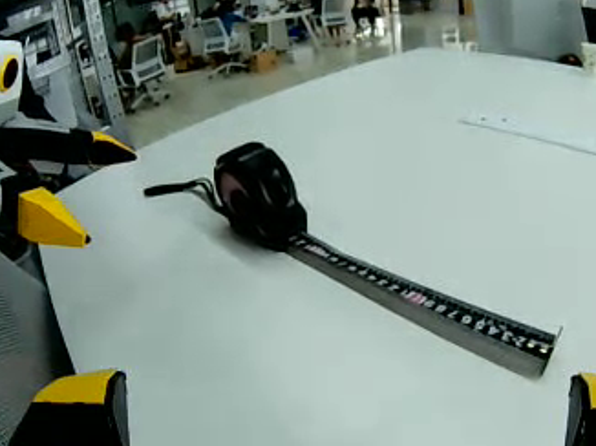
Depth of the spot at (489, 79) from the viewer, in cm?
65.9 cm
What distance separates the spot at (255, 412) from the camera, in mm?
214 mm
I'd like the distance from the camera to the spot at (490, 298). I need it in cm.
24.6 cm
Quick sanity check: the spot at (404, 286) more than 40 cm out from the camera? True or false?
false
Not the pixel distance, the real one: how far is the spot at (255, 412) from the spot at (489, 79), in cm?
71.9 cm
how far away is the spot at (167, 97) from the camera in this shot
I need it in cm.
429.3 cm
